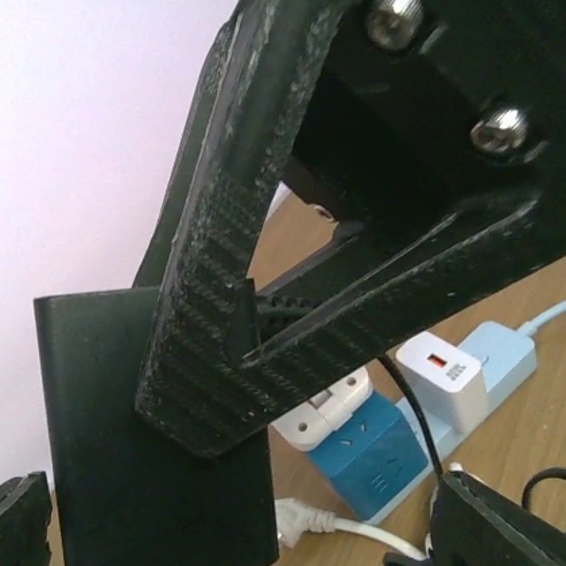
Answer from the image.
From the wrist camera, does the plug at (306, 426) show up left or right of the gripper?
Right for the plug at (306, 426).
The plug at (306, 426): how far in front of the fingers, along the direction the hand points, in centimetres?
18.7 centimetres along the approach axis.
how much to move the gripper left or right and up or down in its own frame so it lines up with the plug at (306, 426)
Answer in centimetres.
Move the gripper 4.3 centimetres to the right and 12.3 centimetres down.
